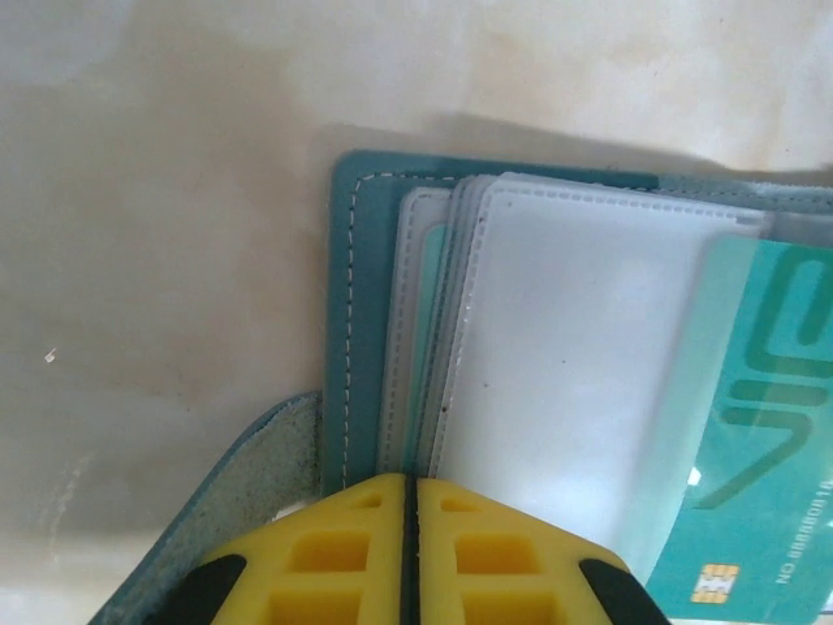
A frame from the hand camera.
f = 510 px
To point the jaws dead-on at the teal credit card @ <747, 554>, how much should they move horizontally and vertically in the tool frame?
Move 7.2 cm to the right and 2.2 cm down.
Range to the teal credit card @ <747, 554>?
Around 10.9 cm.
